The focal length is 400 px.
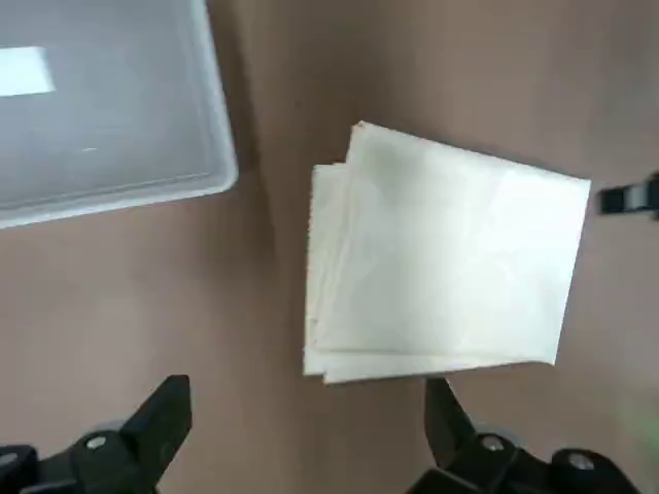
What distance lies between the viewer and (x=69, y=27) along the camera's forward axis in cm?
34.0

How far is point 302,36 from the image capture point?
0.391 metres

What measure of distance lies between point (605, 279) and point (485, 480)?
600 millimetres

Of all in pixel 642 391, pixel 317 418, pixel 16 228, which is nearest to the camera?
pixel 16 228

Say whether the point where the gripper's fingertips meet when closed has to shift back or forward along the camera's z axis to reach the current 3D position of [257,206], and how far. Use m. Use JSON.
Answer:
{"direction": "forward", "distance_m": 0.252}

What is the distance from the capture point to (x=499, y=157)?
479 mm

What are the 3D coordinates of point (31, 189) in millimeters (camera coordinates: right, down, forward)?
(-268, -56, 353)

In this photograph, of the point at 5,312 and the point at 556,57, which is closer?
the point at 5,312

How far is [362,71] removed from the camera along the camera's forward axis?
415mm

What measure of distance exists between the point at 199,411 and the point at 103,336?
0.127 meters

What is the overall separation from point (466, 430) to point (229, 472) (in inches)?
16.93

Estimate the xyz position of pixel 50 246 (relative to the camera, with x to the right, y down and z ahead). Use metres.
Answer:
(-0.257, -0.006, 0.362)

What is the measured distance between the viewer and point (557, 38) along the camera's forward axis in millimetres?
472

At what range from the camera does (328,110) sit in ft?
1.351

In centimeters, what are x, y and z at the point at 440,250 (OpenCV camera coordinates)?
(12.8, -0.2, 47.1)

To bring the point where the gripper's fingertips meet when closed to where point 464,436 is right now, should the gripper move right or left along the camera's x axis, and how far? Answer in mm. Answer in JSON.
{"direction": "right", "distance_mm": 43}

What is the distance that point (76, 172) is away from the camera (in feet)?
1.184

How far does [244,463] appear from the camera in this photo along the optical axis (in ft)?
1.494

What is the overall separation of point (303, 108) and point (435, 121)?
0.151 meters

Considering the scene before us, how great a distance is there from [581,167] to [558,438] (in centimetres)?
39.9

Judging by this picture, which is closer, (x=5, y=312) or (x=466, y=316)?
(x=5, y=312)

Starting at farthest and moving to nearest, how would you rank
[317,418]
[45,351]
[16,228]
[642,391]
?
[642,391] > [317,418] > [45,351] > [16,228]

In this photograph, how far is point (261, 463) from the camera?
46.1cm

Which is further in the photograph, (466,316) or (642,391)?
(642,391)

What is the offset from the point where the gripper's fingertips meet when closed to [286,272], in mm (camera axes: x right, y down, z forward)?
(-39, -30, 273)

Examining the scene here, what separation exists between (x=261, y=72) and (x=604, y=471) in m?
0.394

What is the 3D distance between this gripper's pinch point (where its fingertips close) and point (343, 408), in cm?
35.1
